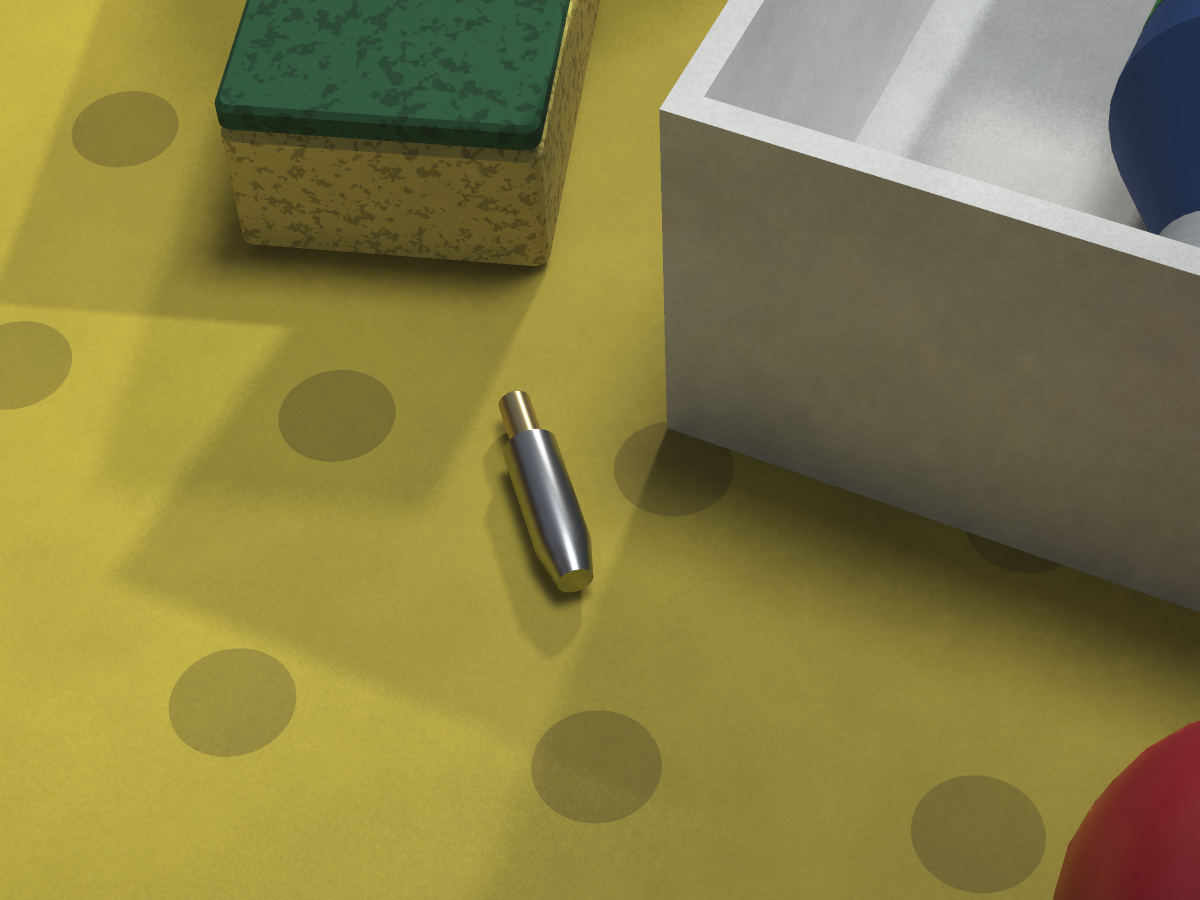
(1) Guess how far the plug at pixel [546, 495] is from the lens.
Solution: Approx. 41.6 cm.
(2) Is the surface at [1111, 5] at less than 21 cm from the camera? True or false?
Solution: False.
(3) how far is the surface at [423, 149] from the plug at pixel [546, 495] in real life
Solution: Approx. 6.6 cm.
(4) Has the surface at [252, 867] got more than 30 cm of space between it and the camera? True or false?
Solution: True.
(5) Estimate the distance from the camera to the surface at [21, 346].
Solution: Approx. 45.2 cm.
